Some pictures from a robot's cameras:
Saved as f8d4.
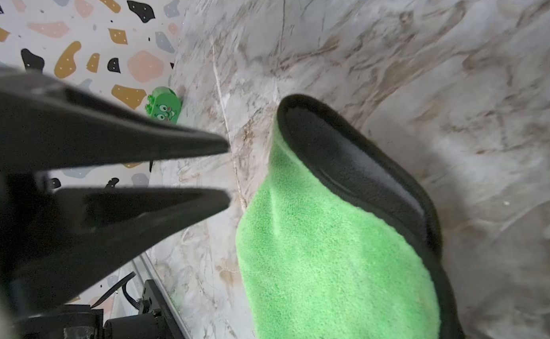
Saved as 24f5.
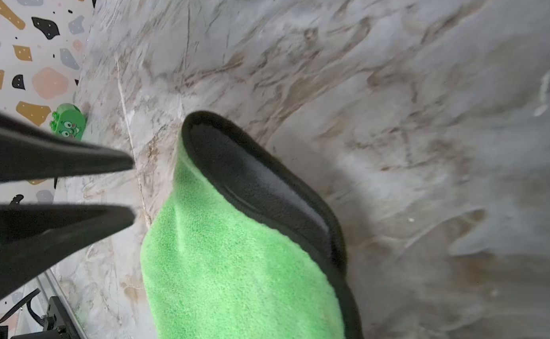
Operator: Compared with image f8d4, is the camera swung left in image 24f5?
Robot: no
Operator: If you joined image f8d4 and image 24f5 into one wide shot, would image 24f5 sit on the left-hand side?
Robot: no
